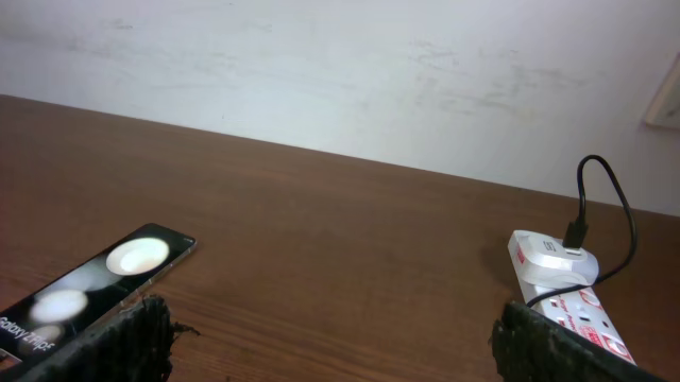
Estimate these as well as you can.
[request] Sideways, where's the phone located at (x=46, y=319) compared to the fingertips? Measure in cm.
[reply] Left: 23.9 centimeters.
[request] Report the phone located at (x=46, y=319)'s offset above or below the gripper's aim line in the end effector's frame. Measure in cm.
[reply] Down: 14.2 centimeters.
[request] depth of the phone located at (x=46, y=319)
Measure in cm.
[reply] ~28.0 centimeters.
